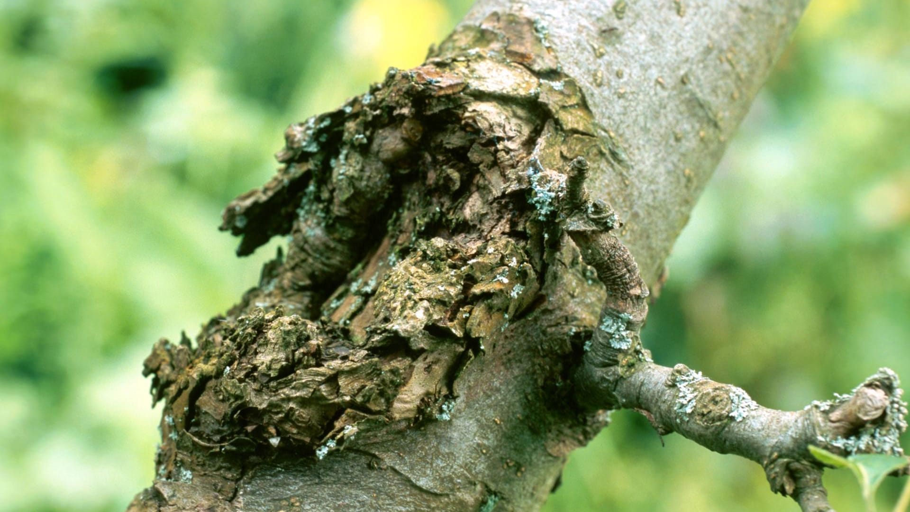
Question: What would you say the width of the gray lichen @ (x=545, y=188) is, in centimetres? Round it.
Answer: 1 cm.

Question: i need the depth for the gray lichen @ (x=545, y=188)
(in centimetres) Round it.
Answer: 27 cm.

